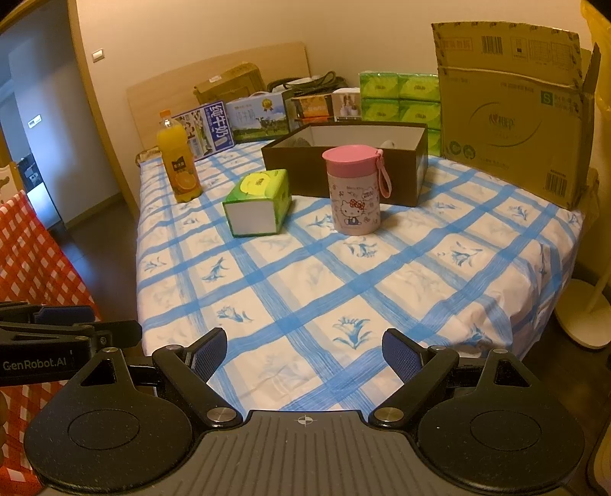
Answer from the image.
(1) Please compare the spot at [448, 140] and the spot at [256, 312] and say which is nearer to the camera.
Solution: It looks like the spot at [256, 312] is nearer.
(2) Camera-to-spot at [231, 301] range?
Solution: Its depth is about 40.6 cm.
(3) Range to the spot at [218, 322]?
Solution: Around 37.4 cm.
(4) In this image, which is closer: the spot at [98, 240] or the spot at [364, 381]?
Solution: I'd say the spot at [364, 381].
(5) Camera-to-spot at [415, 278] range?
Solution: Roughly 38.0 cm from the viewpoint.
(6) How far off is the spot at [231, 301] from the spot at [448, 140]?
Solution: I'd say 69.6 cm.
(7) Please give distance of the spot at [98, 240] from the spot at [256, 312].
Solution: It comes to 243.8 cm.
